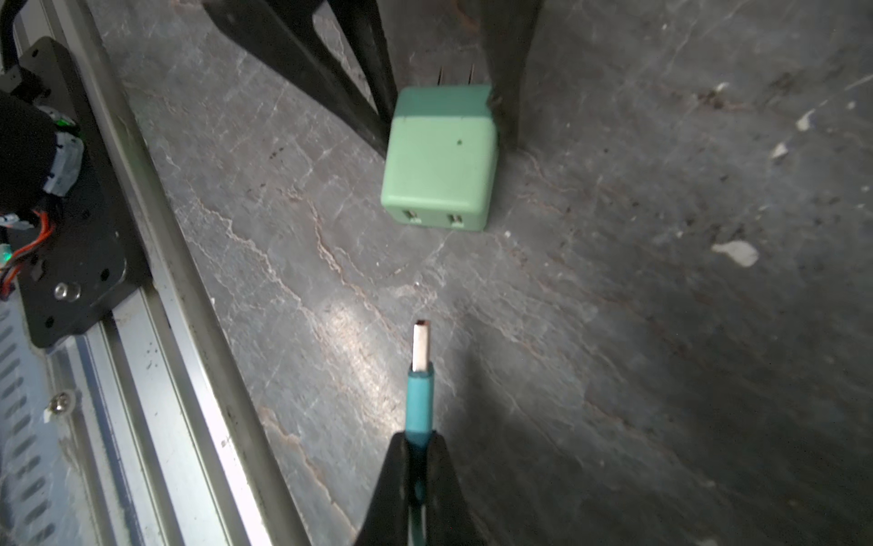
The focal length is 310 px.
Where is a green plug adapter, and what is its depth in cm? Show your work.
Pixel: (441, 160)
Edge pixels: (388, 146), (496, 161)
Apparent size = √((496 - 388)² + (161 - 146)²) = 109 px
Real size ≈ 4.0 cm
Depth = focal length · real size / apparent size = 310 · 4.0 / 109 = 11.4 cm
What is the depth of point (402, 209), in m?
0.117
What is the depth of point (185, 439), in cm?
14.3
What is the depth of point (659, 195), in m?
0.116
